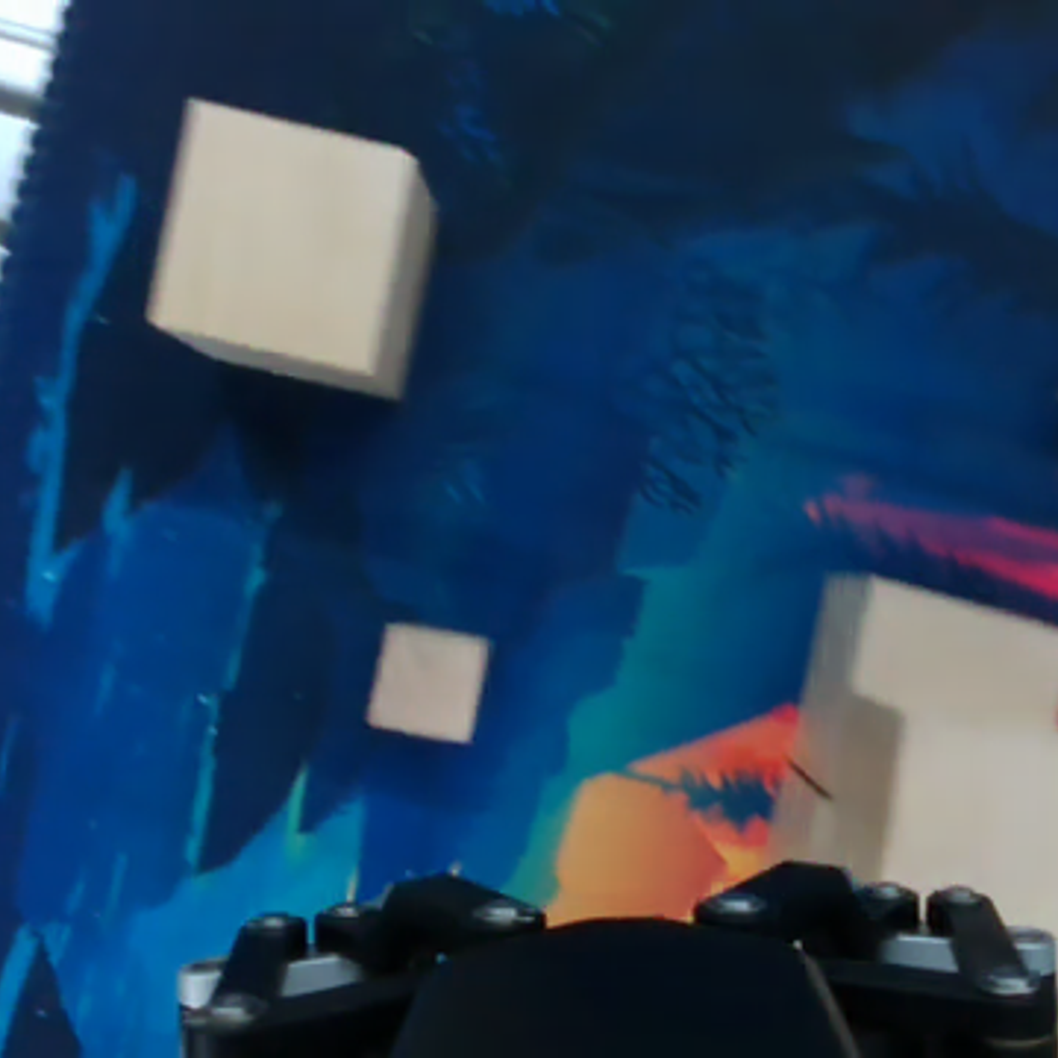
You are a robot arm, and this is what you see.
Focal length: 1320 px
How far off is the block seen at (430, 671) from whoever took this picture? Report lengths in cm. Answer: 39.0 centimetres
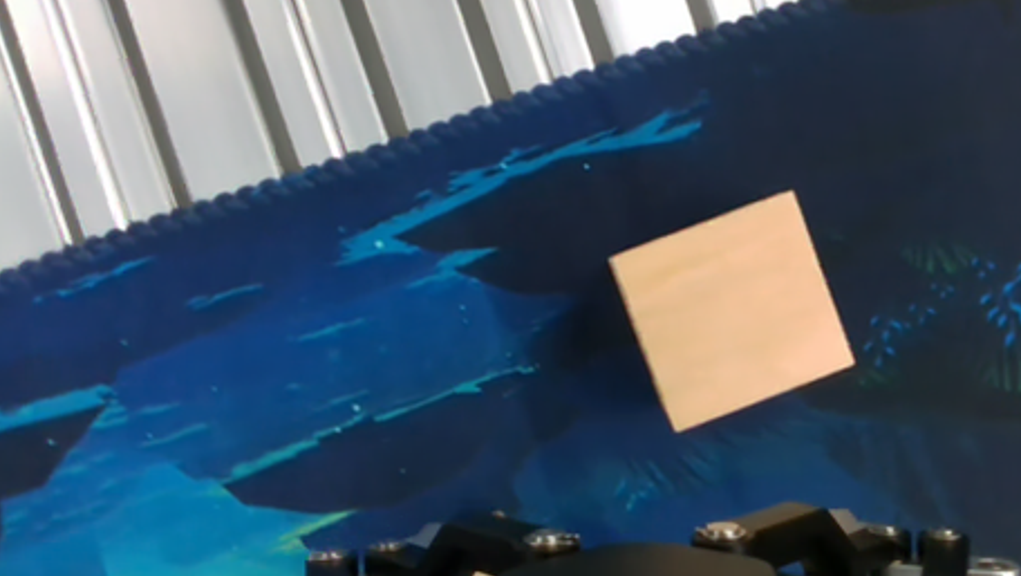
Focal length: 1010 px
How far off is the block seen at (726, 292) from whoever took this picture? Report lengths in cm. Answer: 31.6 centimetres
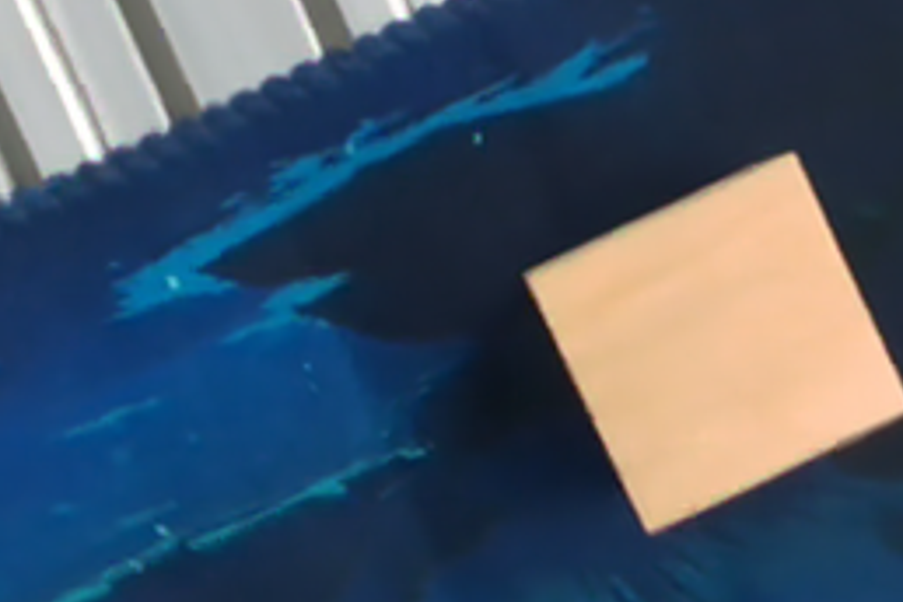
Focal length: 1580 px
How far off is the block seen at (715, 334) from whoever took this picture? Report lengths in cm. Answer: 32.4 centimetres
